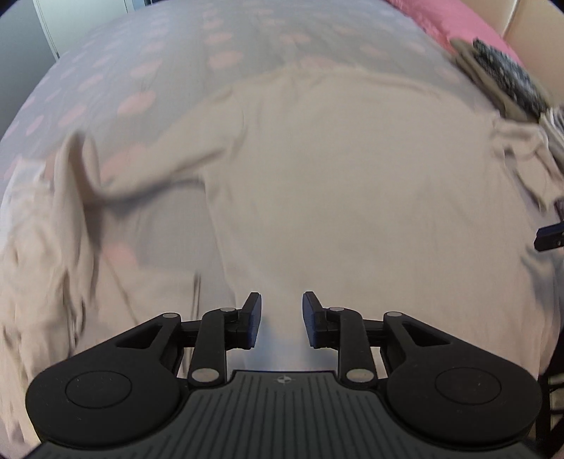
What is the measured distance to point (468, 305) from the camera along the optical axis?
0.714ft

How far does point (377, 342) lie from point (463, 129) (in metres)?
0.430

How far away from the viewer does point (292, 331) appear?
0.690 feet

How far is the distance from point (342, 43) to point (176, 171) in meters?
0.491

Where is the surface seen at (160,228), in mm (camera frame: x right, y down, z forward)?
(-128, -8, 250)

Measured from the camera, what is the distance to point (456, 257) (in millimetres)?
241

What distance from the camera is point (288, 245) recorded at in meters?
0.243

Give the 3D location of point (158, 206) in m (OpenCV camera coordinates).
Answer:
(-0.137, -0.033, 0.261)

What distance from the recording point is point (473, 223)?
0.260 m

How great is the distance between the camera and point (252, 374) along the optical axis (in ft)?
0.200

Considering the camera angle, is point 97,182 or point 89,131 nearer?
point 97,182

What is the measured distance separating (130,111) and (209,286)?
1.100 ft

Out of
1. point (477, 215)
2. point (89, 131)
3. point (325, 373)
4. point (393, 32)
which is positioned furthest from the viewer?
point (393, 32)

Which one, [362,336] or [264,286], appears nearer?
[362,336]

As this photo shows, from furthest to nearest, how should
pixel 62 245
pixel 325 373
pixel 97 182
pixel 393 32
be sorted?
pixel 393 32, pixel 97 182, pixel 62 245, pixel 325 373

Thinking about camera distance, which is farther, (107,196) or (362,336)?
(107,196)

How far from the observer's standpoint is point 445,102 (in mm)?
379

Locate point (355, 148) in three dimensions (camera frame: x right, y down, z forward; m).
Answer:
(0.086, -0.107, 0.300)

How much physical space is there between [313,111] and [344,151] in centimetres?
8.2

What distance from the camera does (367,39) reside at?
505 mm

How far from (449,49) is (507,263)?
29.19 inches

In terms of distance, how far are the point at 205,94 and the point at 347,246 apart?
31.2 centimetres

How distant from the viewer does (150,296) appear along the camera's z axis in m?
0.220
